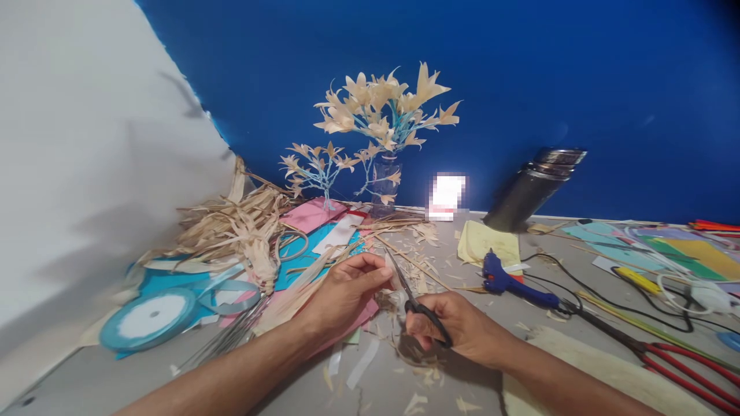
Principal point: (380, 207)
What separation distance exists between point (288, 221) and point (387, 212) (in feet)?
0.828

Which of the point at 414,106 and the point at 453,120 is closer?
the point at 414,106

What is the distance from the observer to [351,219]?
0.462 meters

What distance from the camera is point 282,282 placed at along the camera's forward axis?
312mm

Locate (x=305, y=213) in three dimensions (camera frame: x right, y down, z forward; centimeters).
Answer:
(-18.4, 2.1, 44.7)

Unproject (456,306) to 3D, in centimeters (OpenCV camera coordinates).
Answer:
(8.7, 15.1, 20.9)

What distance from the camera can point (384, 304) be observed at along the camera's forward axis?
298mm

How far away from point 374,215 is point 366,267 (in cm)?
25.7

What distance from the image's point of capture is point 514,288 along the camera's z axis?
319mm

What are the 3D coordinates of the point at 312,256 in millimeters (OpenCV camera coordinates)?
(-137, 133, 368)

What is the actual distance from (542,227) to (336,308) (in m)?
0.554

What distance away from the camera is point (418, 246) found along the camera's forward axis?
16.29 inches

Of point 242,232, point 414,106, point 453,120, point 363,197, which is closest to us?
point 414,106

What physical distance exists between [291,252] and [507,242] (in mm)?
496

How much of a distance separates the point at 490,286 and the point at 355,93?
1.518 feet

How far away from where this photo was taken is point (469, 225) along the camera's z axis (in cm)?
48.8

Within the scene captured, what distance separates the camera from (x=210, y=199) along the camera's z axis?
396 millimetres

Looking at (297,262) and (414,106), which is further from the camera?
(297,262)

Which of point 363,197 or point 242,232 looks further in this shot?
point 363,197

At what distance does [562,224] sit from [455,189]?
14.33 inches

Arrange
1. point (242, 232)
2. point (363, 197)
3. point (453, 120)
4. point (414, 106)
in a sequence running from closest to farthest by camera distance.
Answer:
1. point (414, 106)
2. point (453, 120)
3. point (242, 232)
4. point (363, 197)

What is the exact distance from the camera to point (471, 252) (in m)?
0.407

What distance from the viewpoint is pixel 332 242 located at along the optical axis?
1.284 feet
